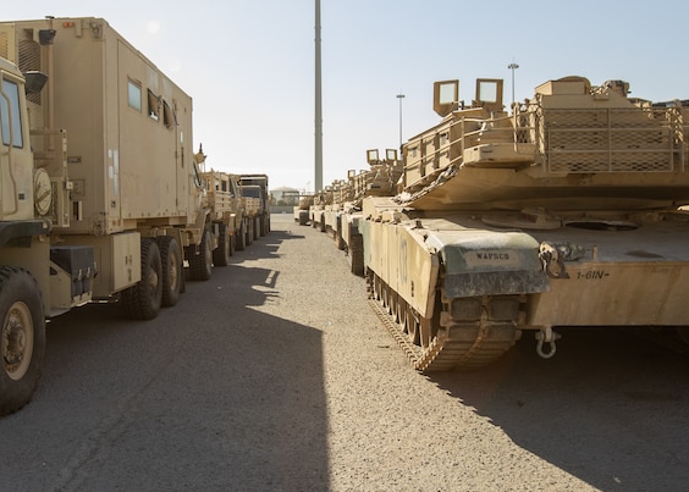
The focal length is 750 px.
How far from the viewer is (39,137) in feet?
22.3

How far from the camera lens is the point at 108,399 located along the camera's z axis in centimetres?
587

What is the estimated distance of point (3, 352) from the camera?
5.23 meters

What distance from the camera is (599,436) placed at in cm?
524

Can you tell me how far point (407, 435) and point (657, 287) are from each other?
213 cm

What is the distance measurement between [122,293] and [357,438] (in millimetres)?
5302

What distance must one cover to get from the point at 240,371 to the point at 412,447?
92.3 inches

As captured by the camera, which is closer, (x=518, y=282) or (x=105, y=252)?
(x=518, y=282)

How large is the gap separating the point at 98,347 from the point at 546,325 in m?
4.73

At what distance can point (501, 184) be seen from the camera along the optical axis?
6469 millimetres

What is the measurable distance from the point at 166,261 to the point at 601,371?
6.04m

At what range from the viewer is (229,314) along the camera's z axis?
10.1 metres

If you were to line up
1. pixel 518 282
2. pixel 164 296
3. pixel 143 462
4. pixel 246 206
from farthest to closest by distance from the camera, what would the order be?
pixel 246 206
pixel 164 296
pixel 518 282
pixel 143 462

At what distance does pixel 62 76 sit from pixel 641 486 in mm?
6125

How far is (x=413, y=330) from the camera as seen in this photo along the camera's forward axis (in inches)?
292

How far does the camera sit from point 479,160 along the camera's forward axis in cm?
597

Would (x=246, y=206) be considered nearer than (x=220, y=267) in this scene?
No

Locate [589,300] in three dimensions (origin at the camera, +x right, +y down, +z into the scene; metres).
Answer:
(1.75, 0.39, 5.61)

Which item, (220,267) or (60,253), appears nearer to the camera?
(60,253)

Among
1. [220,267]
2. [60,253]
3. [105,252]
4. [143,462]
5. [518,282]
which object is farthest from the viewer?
[220,267]

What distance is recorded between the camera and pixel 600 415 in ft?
18.7

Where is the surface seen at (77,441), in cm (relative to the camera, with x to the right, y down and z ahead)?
(-177, 129, 488)

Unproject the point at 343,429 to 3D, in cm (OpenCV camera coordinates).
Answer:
(-2, 126, 528)
